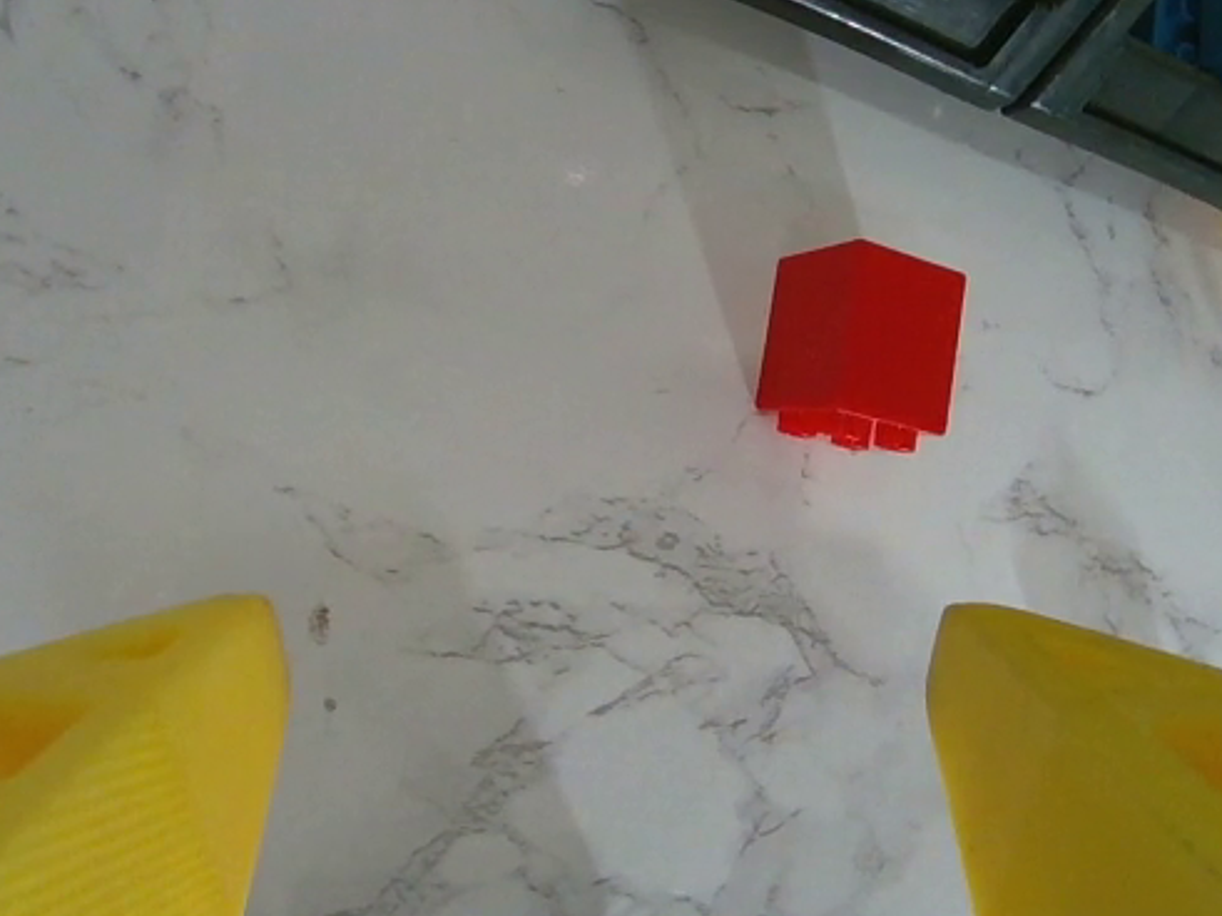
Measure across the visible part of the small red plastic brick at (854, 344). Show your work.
True span ≈ 4.3 cm
Edges: (768, 331), (957, 360)
Apparent span = sqrt((957 - 768)^2 + (360 - 331)^2) = 191 px
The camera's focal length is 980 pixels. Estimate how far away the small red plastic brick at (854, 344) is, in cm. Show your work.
Depth = focal length * true span / apparent span = 980 * 4.3 / 191 = 22.1 cm
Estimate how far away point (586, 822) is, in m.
0.212
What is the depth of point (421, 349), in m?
0.204
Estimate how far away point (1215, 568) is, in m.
0.302
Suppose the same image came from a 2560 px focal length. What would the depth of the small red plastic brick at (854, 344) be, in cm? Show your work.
Depth = focal length * true span / apparent span = 2560 * 4.3 / 191 = 57.6 cm
